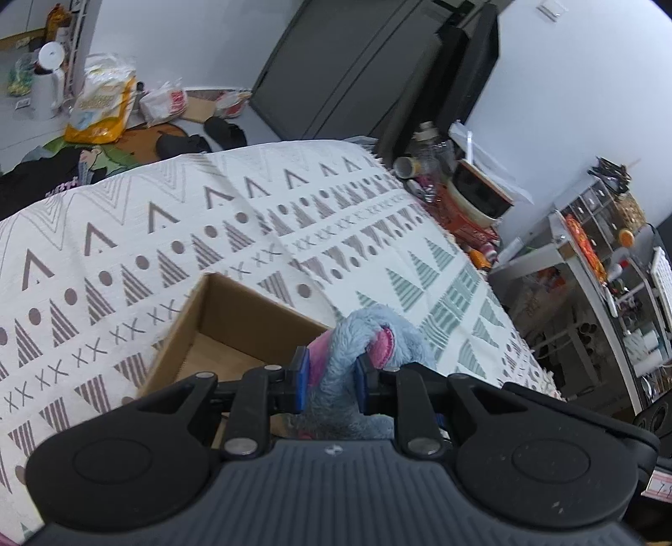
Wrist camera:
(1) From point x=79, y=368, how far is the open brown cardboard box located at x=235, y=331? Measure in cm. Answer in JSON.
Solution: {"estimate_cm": 15.5}
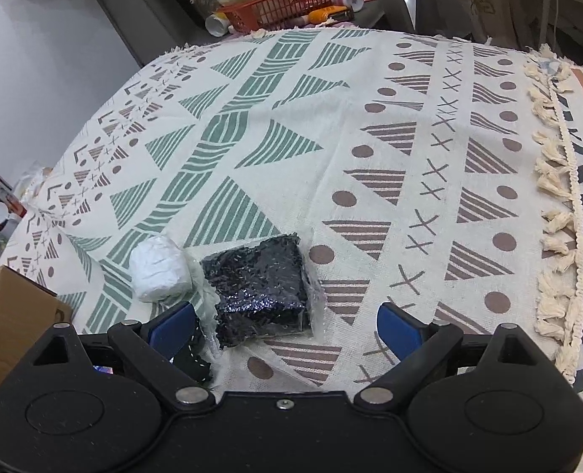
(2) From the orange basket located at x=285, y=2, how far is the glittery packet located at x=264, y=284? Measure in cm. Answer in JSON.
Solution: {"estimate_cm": 47.7}
